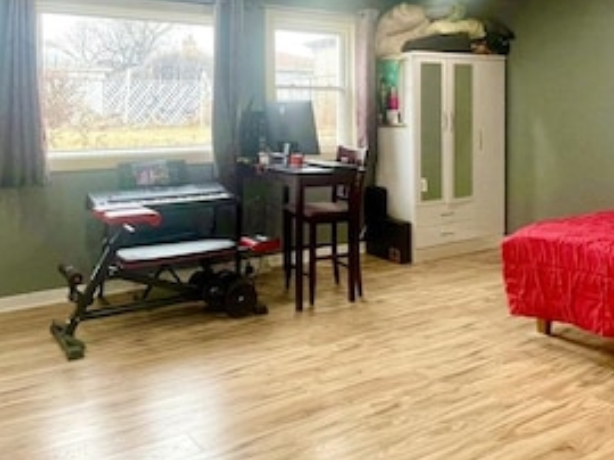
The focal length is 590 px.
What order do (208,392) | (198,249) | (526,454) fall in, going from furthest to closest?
(198,249) > (208,392) > (526,454)

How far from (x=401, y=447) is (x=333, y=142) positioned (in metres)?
3.38

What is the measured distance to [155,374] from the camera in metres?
3.18

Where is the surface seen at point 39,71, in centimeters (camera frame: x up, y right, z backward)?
(110, -184, -383)

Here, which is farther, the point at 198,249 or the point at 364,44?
the point at 364,44

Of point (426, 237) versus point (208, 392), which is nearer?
point (208, 392)

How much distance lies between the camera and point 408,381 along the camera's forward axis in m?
3.09

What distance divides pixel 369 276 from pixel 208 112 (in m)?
1.88

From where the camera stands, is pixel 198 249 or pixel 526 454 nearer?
pixel 526 454

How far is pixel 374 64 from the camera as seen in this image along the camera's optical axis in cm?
530

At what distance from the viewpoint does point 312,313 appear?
13.5 feet

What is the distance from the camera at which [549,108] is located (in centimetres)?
540

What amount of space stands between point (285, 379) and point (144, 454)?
845 mm

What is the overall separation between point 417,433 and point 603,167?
353 cm

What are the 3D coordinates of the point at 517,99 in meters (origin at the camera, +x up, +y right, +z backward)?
(1.32, 2.05, -5.67)

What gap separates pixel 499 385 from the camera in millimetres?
3071

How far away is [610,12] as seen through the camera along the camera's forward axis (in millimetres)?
4780

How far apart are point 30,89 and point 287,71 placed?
2.16 meters

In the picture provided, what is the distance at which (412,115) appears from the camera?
5090 mm

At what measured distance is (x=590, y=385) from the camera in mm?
3087

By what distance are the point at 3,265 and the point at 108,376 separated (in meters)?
1.45

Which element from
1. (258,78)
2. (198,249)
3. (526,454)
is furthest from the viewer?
(258,78)

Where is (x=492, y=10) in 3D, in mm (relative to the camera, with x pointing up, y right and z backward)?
(2252, 1872, -5690)
